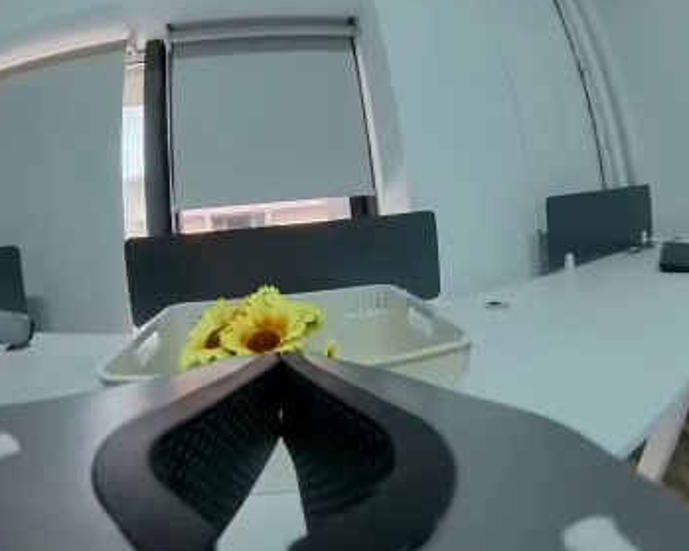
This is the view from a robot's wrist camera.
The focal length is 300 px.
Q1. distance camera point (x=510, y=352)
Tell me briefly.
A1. Seen from the camera, point (x=510, y=352) lies at a depth of 0.516 meters.

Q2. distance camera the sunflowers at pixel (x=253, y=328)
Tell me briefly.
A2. Seen from the camera, the sunflowers at pixel (x=253, y=328) lies at a depth of 0.311 meters.

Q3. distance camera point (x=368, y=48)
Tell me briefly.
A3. Seen from the camera, point (x=368, y=48) lies at a depth of 0.838 meters.

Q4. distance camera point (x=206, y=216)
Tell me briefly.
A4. Seen from the camera, point (x=206, y=216) lies at a depth of 0.916 meters.

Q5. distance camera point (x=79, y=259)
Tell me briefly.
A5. Seen from the camera, point (x=79, y=259) lies at a depth of 0.719 meters.

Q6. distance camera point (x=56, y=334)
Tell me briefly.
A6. Seen from the camera, point (x=56, y=334) lies at a depth of 0.594 meters.

